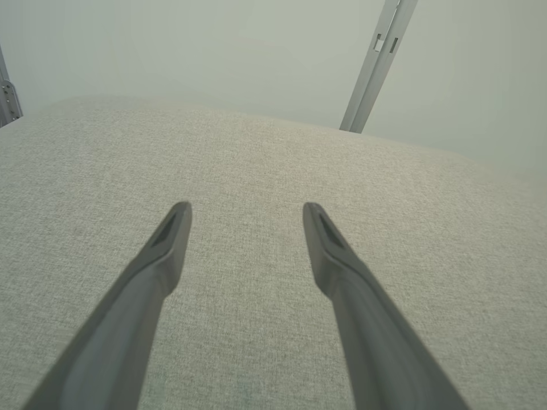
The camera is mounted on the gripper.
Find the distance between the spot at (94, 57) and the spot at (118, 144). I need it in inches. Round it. 23
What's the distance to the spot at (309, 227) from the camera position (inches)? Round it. 4
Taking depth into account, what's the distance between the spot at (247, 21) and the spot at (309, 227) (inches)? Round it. 28
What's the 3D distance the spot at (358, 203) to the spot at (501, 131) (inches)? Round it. 32
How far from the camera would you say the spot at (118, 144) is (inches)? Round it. 12
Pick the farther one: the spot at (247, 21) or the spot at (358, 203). spot at (247, 21)
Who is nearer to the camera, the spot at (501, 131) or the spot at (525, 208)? spot at (525, 208)
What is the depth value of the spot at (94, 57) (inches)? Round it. 26
